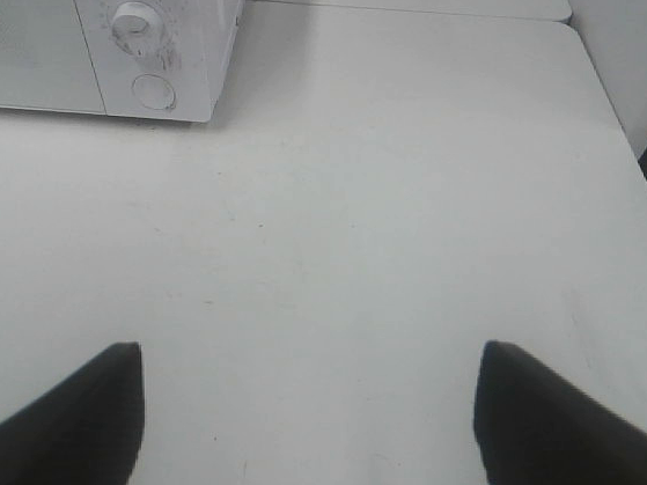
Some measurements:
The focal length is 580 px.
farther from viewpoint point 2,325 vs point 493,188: point 493,188
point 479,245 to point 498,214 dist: 4.0 cm
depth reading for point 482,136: 54.9 cm
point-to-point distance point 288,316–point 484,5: 49.5 cm
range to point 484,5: 70.0 cm
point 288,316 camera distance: 41.0 cm
